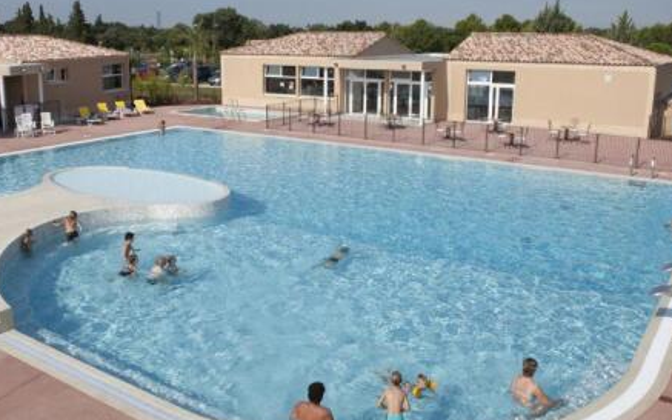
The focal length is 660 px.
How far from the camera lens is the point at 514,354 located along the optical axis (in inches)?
424

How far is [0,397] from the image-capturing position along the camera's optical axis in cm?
767

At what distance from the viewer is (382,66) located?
31.2 meters

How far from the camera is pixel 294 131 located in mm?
28667

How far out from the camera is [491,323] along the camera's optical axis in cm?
1176

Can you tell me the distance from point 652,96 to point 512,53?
19.8ft

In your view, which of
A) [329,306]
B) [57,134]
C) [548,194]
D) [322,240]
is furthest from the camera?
[57,134]

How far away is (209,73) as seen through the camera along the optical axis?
59932 mm

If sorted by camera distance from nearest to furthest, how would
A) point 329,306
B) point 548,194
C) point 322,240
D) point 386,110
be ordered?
point 329,306 → point 322,240 → point 548,194 → point 386,110

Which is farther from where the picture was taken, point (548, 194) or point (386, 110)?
point (386, 110)

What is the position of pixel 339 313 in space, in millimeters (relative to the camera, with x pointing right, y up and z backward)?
(39, -1827, -11951)

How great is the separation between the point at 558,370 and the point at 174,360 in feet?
19.0

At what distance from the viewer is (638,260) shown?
582 inches

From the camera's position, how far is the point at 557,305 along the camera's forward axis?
12563 mm

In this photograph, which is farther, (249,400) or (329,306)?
(329,306)

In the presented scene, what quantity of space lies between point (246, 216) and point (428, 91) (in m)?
16.7

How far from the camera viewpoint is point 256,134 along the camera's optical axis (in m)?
28.2

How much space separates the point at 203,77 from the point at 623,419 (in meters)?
54.1

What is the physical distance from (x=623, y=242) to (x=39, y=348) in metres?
12.8

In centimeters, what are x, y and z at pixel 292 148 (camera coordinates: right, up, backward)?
(-171, 243, -2597)

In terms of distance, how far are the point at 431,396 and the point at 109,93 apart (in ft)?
95.3

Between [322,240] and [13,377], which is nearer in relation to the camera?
[13,377]

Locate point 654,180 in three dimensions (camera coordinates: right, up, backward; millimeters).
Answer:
(9553, 914, -20894)
